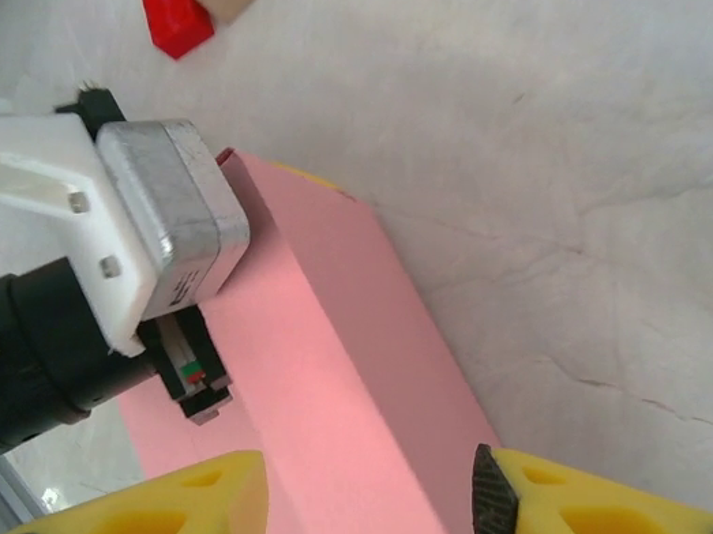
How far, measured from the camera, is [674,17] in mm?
223

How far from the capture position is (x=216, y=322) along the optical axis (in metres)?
0.164

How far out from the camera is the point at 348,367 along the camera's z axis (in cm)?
14.5

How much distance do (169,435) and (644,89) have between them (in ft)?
0.919

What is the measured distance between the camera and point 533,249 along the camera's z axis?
230 mm

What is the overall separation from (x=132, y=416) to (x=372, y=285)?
180 millimetres

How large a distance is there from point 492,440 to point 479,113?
14.7 centimetres

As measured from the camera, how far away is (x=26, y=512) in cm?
32.7

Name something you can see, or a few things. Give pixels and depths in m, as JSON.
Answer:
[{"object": "red block", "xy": [168, 2], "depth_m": 0.315}]

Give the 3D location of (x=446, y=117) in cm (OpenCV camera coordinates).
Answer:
(4.3, -7.1, 25.7)

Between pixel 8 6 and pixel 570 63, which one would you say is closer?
pixel 570 63

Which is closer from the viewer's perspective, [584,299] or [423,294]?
[584,299]

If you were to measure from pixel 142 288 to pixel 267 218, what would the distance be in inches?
1.62

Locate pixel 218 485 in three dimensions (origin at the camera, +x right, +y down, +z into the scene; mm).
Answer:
(-19, 31, 75)

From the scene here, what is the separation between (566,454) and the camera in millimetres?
212

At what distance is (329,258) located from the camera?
17.4 centimetres

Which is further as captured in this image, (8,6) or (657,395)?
(8,6)

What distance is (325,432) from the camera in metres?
0.147
